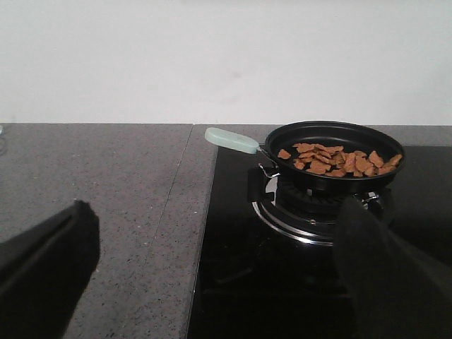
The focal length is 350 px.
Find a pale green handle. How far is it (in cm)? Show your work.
Position in the image: (222, 138)
Opposite edges: (205, 133), (258, 147)
Span in the image = sqrt((258 - 205)^2 + (147 - 133)^2) = 55 px
Real span ≈ 6.4 cm
Distance from the camera = focal length * real span / span in the image = 350 * 6.4 / 55 = 40.7 cm
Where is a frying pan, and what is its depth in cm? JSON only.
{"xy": [328, 133], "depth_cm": 49.9}
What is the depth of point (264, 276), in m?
0.362
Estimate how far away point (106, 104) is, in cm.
71.2
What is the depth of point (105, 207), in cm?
47.6
